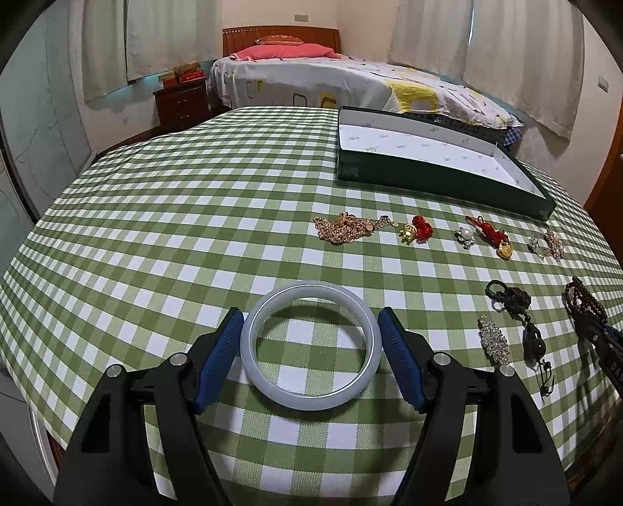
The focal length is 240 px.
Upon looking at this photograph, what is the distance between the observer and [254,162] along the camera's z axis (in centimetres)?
26.9

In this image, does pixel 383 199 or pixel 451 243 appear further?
pixel 383 199

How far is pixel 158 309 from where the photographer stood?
135 mm

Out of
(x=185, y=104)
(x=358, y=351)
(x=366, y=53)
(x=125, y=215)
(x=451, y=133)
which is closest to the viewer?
(x=358, y=351)

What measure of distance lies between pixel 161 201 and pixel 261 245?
13.8 centimetres

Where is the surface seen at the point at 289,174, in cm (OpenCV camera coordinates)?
(-2.4, -8.4, 25.1)

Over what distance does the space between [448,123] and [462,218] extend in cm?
68.3

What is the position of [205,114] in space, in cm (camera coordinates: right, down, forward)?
(-92.9, -119.9, 171.0)

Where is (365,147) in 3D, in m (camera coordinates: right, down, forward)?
(0.075, -0.145, 0.307)

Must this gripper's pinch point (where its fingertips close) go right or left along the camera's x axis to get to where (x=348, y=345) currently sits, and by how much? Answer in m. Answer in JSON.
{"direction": "right", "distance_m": 0.021}

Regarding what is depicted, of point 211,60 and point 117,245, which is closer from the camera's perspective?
point 117,245

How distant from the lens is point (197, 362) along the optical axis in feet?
0.23

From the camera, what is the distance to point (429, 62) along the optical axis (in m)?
1.32

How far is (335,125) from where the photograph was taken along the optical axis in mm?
386

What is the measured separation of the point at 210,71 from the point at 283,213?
91.50 inches

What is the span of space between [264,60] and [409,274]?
1905 millimetres

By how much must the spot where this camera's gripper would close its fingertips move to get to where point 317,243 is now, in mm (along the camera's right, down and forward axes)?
(4, -41, 51)

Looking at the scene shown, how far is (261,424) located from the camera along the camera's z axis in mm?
95

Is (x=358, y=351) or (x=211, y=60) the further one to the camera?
(x=211, y=60)

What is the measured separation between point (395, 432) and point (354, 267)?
111mm

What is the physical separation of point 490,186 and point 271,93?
1.05 meters

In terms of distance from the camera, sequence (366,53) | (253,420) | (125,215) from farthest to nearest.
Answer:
(366,53) > (125,215) > (253,420)

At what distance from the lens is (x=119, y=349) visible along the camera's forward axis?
0.11 m

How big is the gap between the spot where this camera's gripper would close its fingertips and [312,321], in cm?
1.0

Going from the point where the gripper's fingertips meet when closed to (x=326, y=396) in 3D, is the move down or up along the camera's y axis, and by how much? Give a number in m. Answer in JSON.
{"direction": "down", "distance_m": 0.030}

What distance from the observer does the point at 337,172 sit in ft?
0.84

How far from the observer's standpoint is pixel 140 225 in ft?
0.63
